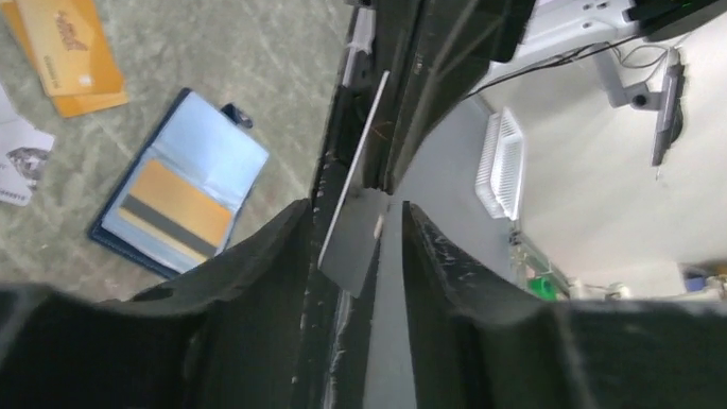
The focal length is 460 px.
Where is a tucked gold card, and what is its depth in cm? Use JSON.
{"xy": [168, 207], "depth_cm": 36.4}
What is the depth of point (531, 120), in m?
1.336
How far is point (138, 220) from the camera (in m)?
0.343
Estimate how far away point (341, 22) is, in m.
0.669
